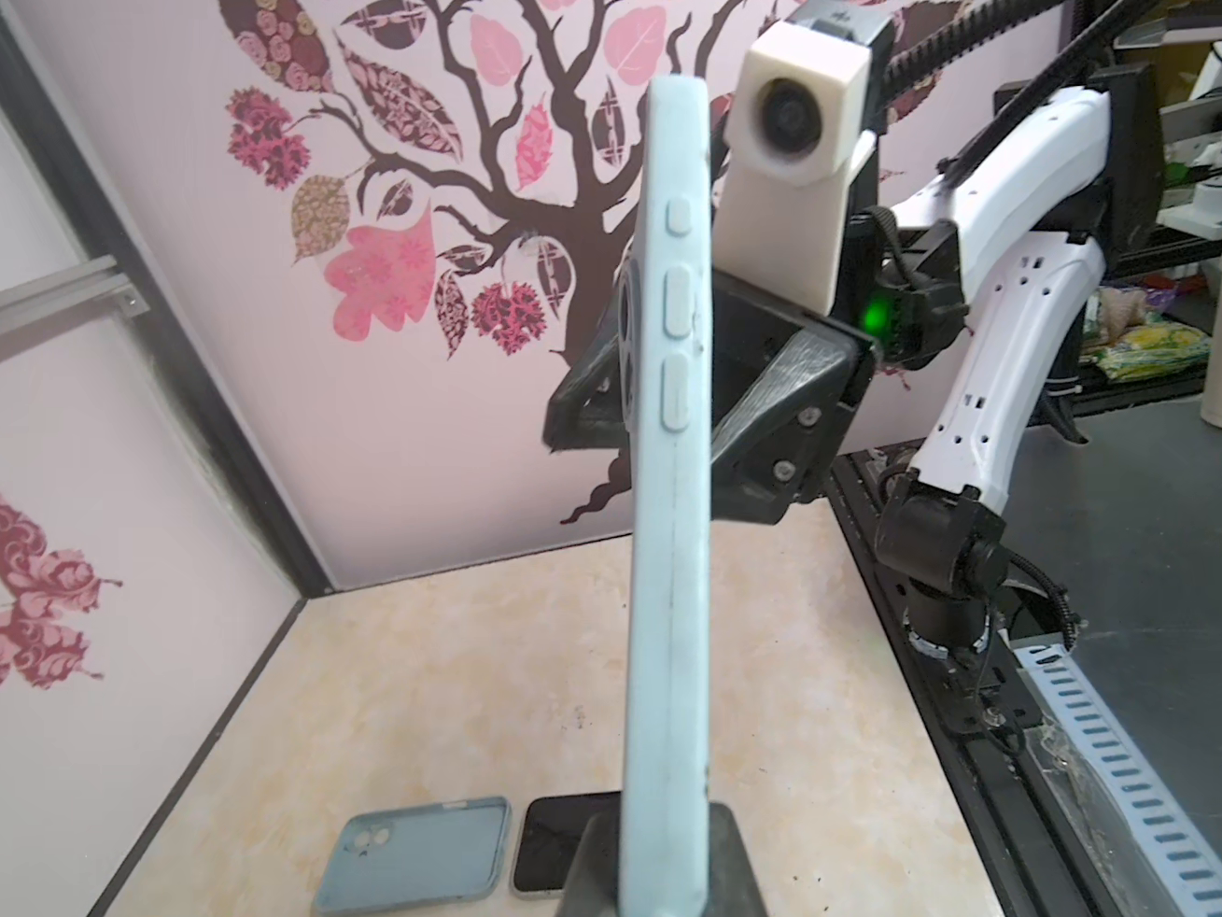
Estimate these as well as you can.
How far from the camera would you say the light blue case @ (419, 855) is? about 0.510 m
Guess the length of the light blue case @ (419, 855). about 0.154 m
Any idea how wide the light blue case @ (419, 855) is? about 0.077 m
